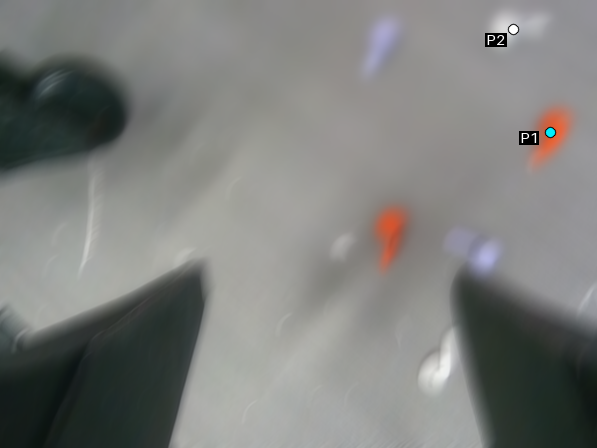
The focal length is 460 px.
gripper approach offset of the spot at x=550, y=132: 13.6cm
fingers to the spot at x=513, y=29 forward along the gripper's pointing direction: 18.5cm
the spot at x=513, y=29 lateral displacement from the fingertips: right 11.0cm
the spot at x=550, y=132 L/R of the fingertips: right
